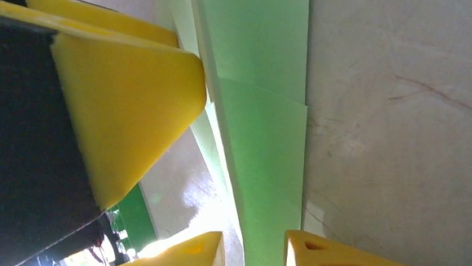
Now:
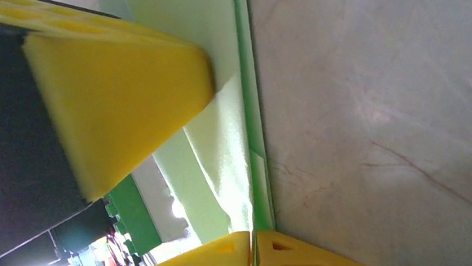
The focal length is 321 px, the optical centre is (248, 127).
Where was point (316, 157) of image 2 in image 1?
[344, 103]
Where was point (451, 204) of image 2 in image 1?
[463, 117]
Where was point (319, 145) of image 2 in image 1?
[349, 91]
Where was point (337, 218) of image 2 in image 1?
[359, 158]
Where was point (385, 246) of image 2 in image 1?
[403, 174]
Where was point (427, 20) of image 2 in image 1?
out of view
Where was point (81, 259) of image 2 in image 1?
out of view
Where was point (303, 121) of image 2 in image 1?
[335, 72]
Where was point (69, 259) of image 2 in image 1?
out of view
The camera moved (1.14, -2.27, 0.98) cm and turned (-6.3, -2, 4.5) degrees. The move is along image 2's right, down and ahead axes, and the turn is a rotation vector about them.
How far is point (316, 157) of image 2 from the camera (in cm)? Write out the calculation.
Match in image 1: (344, 103)
Lens distortion: small
Without the rotation = (344, 103) rotated by (6.3, 2, -4.5) degrees = (354, 58)
Shift in y = 58 - 157 = -99 px
Pixels from centre = 58 - 127 = -69 px
Depth = (focal length × move down - pixels from centre × move ahead) / shift = (321 × (-2.27) - (-69) × 0.98) / (-99) = (-728.67 - (-67.62)) / (-99) = -661.05 / (-99) = 6.7 cm
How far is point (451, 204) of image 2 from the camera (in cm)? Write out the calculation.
Match in image 1: (463, 117)
Lens distortion: small
Without the rotation = (463, 117) rotated by (6.3, 2, -4.5) degrees = (480, 63)
Shift in y = 63 - 204 = -141 px
Pixels from centre = 63 - 127 = -64 px
Depth = (focal length × move down - pixels from centre × move ahead) / shift = (321 × (-2.27) - (-64) × 0.98) / (-141) = (-728.67 - (-62.72)) / (-141) = -665.95 / (-141) = 4.7 cm
